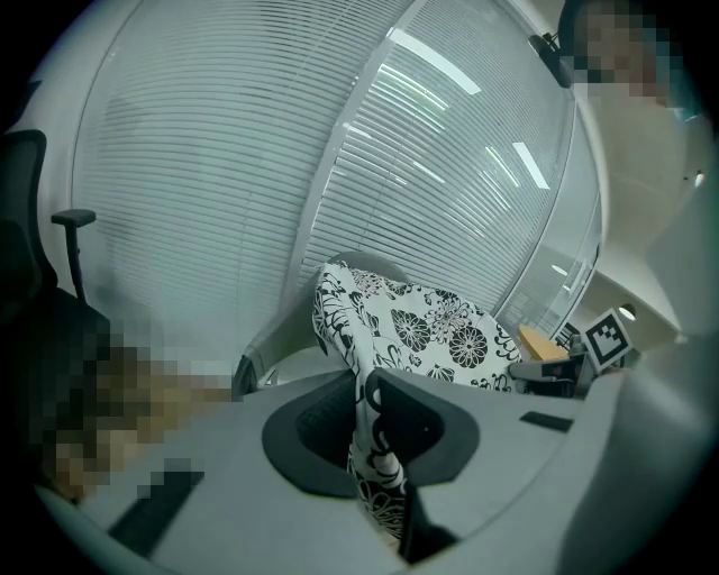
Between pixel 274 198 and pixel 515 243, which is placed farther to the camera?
pixel 515 243

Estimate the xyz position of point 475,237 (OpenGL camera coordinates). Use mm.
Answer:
(489, 213, -628)

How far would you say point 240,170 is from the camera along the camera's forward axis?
0.358m

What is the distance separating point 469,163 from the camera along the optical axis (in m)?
0.449

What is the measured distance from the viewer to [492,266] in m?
0.737

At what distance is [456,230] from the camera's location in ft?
1.947

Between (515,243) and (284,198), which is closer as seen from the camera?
(284,198)

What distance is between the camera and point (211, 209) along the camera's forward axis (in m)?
0.377

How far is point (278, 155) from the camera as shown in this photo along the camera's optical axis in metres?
0.368

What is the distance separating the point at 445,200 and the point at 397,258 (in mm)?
274

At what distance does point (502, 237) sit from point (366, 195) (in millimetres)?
691

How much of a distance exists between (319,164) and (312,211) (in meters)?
0.136

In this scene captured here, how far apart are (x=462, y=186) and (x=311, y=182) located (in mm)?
508

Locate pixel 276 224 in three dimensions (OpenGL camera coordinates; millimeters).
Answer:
(-243, 184, -446)

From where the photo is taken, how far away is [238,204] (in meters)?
0.398

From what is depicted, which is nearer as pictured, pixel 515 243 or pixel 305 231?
pixel 305 231

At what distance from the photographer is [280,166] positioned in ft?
1.260

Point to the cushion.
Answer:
(416, 326)
